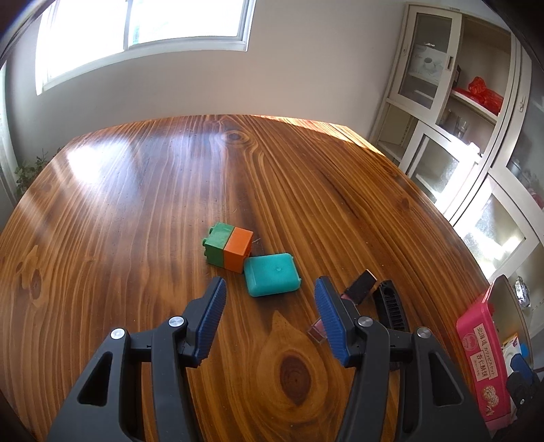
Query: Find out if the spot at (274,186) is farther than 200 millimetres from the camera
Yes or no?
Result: yes
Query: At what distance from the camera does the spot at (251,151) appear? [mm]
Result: 389
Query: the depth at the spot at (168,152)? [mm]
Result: 354
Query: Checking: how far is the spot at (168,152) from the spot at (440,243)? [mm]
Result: 552
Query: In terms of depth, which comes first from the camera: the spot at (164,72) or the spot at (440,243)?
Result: spot at (440,243)
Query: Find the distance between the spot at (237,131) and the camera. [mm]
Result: 458
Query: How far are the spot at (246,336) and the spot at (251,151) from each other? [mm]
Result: 332
